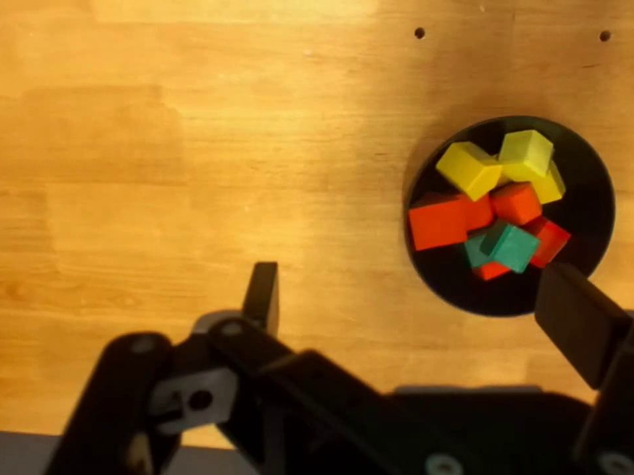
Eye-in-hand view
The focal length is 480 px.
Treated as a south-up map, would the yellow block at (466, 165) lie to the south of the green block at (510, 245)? yes
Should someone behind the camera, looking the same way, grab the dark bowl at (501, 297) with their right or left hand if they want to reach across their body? left
